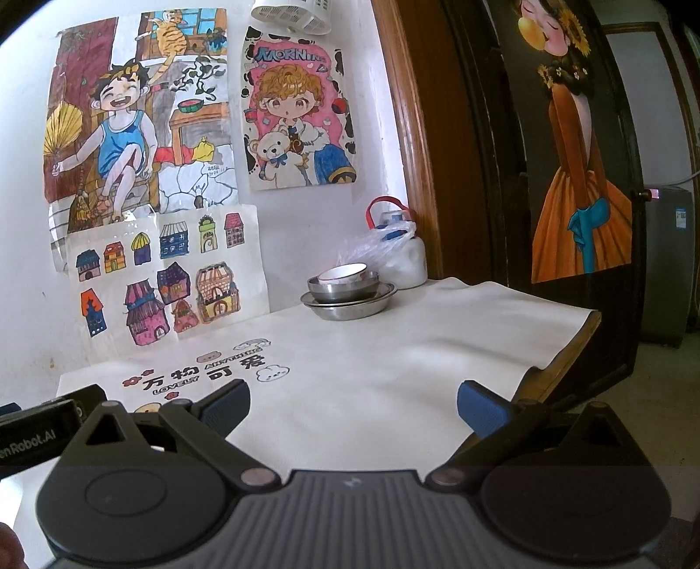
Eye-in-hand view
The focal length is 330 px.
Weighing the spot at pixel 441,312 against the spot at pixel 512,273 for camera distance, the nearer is the spot at pixel 441,312.
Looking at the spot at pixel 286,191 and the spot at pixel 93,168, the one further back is the spot at pixel 286,191.
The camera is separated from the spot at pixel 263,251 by 61.0 cm.
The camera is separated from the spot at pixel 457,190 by 69.6 cm.
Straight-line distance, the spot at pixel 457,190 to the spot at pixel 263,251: 45.6 cm.
